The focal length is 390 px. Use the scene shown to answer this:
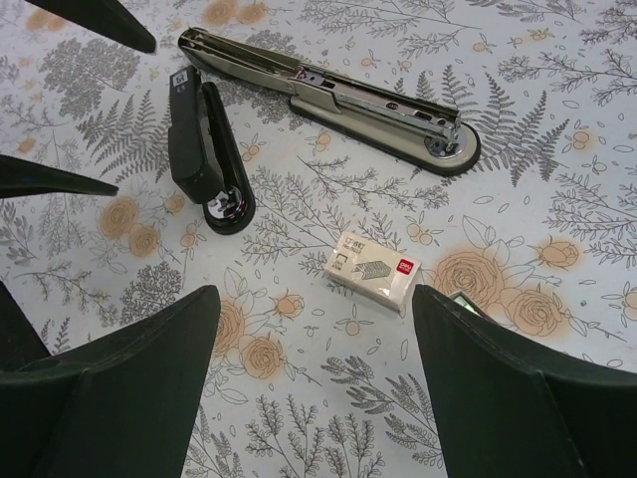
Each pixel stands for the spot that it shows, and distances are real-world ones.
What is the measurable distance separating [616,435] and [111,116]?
44.9 centimetres

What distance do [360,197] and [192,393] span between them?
194mm

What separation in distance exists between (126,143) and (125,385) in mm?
348

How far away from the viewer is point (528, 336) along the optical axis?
22.2 centimetres

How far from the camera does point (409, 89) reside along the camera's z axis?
0.304 metres

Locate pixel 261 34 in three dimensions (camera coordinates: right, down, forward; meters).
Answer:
(-0.055, -0.201, 0.373)

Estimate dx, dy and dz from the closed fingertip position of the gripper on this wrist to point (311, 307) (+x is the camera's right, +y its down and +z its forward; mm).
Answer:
(-4, 24, 115)

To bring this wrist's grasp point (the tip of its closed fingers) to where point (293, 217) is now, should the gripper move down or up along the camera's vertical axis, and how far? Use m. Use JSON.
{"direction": "up", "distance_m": 0.038}

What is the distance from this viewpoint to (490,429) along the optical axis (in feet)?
0.270

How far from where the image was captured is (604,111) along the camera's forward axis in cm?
25.6

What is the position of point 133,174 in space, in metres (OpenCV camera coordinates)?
(-0.168, -0.062, 0.354)

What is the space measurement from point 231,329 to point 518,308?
0.186 m

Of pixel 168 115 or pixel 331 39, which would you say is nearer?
pixel 331 39

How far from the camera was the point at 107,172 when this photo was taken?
364mm

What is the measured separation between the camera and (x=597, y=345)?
0.212m

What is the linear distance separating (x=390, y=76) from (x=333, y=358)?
22.3 cm

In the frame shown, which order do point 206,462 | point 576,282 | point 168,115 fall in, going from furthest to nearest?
1. point 168,115
2. point 206,462
3. point 576,282

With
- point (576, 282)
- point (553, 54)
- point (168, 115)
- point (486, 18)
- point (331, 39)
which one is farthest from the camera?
point (168, 115)

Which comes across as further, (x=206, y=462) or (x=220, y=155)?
(x=220, y=155)

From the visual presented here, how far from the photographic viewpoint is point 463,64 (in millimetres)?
299

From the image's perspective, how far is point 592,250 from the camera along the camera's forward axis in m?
0.229

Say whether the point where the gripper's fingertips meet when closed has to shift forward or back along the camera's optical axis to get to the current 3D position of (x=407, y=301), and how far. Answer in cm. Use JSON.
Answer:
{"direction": "forward", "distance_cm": 9.9}

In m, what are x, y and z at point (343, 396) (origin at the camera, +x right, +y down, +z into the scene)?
(0.015, 0.094, 0.239)

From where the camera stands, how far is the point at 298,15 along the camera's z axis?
0.369 metres

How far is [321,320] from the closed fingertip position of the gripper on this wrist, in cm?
11.4

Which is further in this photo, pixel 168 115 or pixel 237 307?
pixel 168 115

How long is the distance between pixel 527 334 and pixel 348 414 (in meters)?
0.114
